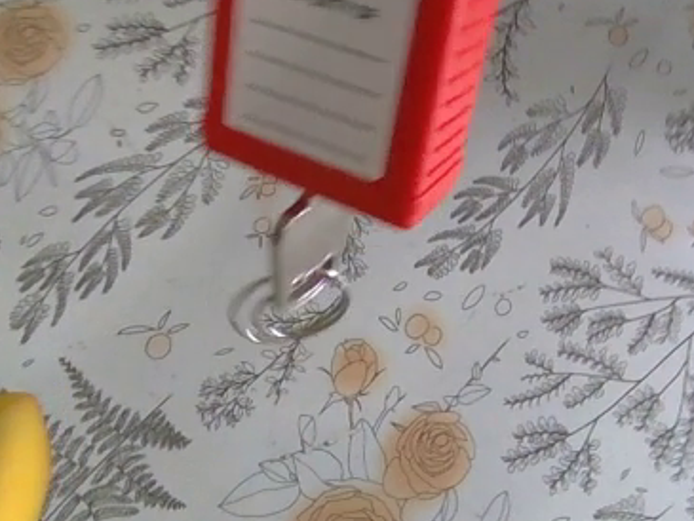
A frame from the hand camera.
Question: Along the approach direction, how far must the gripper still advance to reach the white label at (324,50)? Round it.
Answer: Roughly 3cm

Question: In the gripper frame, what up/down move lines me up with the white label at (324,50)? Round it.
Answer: 4cm up

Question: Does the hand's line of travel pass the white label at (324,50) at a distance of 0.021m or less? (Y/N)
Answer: N

